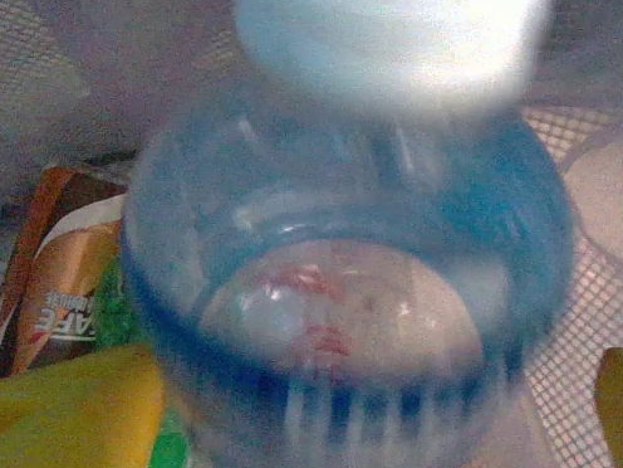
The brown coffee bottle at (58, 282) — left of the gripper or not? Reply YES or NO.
YES

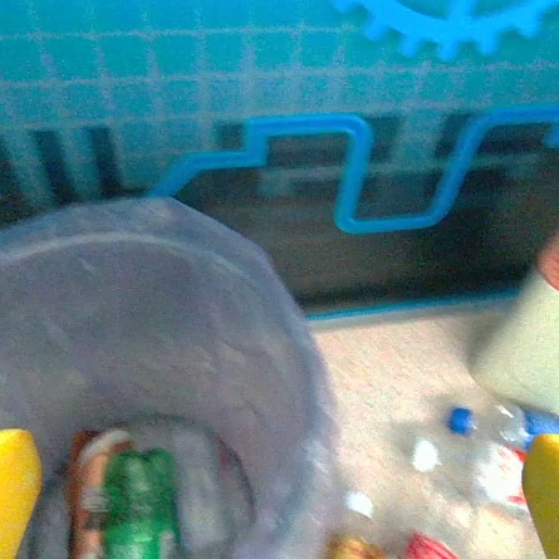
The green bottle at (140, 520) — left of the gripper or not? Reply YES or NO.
YES

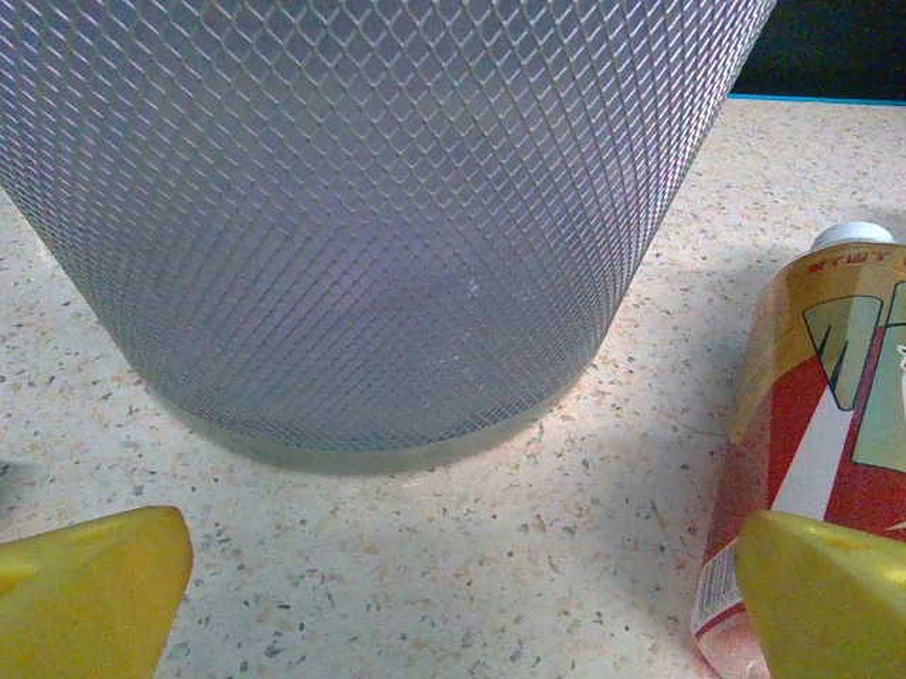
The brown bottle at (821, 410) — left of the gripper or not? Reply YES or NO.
NO

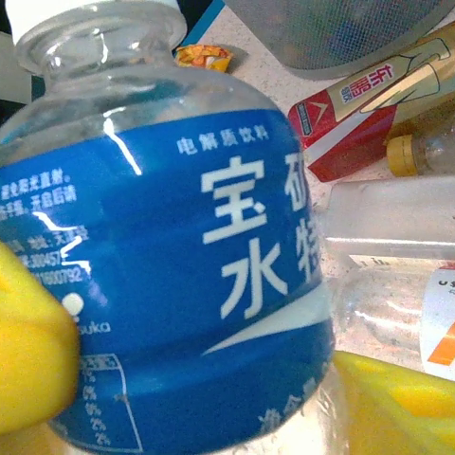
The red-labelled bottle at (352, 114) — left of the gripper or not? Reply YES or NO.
NO

